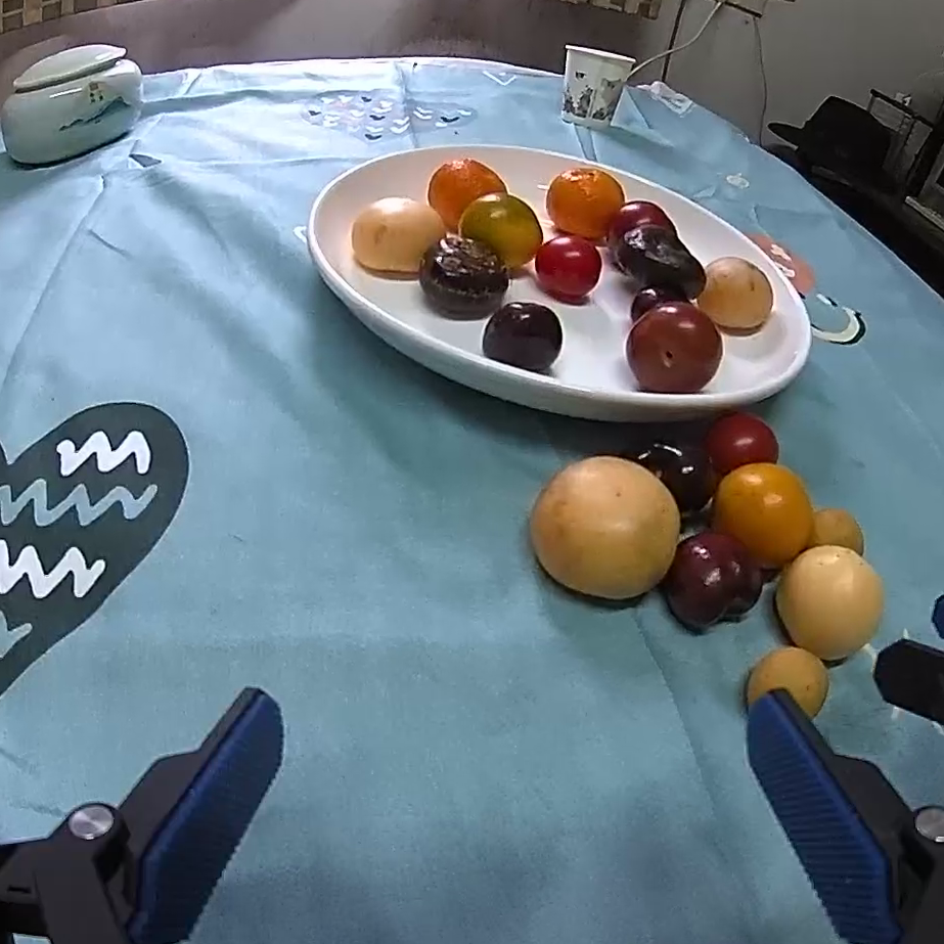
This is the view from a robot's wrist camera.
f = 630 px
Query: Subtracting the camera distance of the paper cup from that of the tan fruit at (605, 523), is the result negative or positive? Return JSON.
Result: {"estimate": "negative"}
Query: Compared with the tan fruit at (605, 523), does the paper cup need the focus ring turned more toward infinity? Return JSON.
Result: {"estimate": "yes"}
